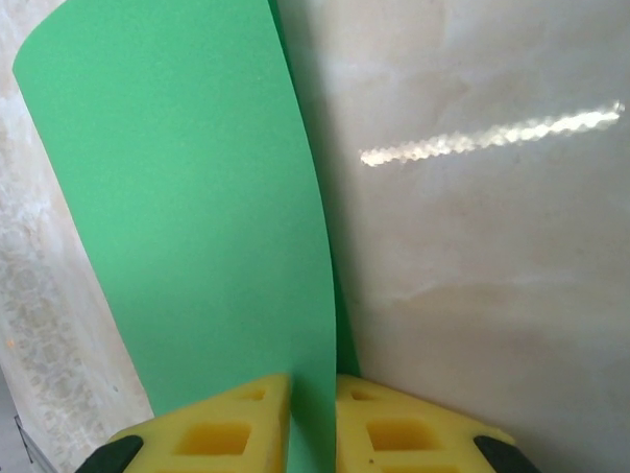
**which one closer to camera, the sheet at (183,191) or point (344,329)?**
Depth-wise, of the sheet at (183,191) and point (344,329), the nearer is point (344,329).

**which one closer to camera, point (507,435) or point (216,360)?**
Depth-wise, of point (507,435) and point (216,360), the nearer is point (507,435).

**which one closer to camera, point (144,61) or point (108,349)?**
Depth-wise, of point (144,61) and point (108,349), the nearer is point (144,61).

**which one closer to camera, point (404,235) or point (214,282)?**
Depth-wise, of point (404,235) and point (214,282), the nearer is point (404,235).

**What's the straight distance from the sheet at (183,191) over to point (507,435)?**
The distance separating the sheet at (183,191) and point (507,435) is roughly 8.9 centimetres.

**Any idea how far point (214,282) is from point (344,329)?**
Point (214,282) and point (344,329) are 4.1 centimetres apart.

